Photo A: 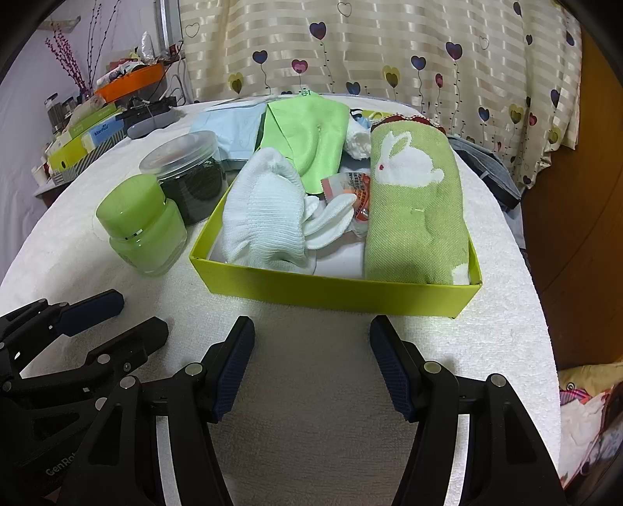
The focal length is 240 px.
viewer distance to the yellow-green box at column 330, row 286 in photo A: 0.109 meters
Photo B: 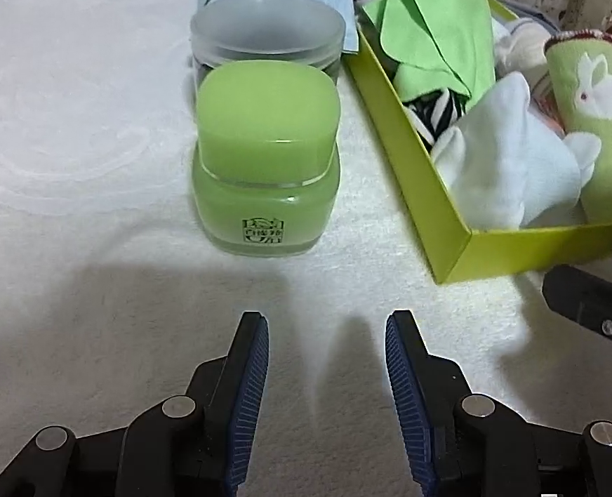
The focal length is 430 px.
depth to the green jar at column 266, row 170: 0.130 meters
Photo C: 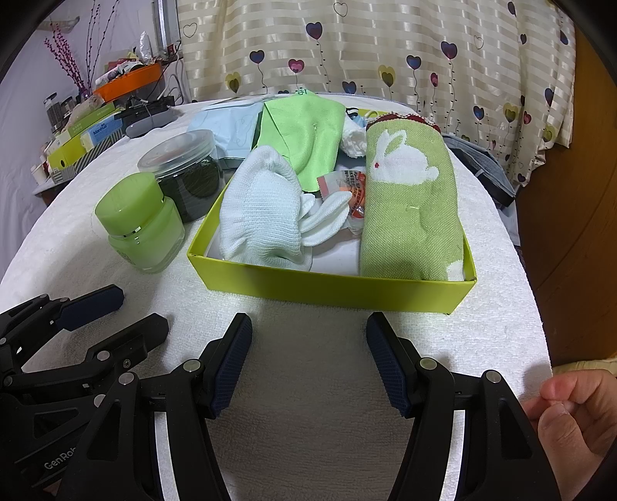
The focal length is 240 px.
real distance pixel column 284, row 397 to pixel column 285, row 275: 0.059 meters
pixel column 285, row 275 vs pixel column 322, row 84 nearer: pixel column 285, row 275
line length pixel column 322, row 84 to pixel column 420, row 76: 0.316 meters
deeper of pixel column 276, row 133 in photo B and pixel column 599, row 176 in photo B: pixel column 599, row 176 in photo B
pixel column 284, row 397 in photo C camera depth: 0.097 meters
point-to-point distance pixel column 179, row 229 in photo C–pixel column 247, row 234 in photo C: 0.082 meters
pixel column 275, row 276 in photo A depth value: 0.109 meters
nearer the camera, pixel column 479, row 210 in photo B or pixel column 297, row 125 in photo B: pixel column 297, row 125 in photo B
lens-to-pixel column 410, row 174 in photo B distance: 0.180 meters
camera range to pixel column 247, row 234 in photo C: 0.110 meters
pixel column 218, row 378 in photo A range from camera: 0.071 meters
